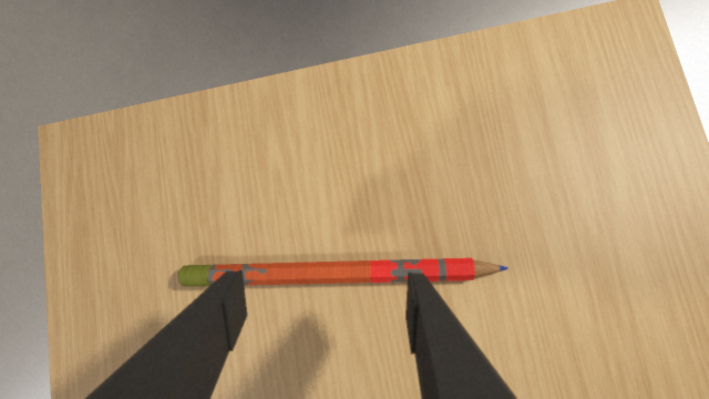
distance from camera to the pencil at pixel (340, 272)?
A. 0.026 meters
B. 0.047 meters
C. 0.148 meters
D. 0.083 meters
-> C
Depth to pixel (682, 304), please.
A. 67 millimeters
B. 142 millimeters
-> B
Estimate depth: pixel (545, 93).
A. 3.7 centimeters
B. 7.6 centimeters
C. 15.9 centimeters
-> C
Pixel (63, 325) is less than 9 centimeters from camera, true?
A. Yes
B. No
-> B
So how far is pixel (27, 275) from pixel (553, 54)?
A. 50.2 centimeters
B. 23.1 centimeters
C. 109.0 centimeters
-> B
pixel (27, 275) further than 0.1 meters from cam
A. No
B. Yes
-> B
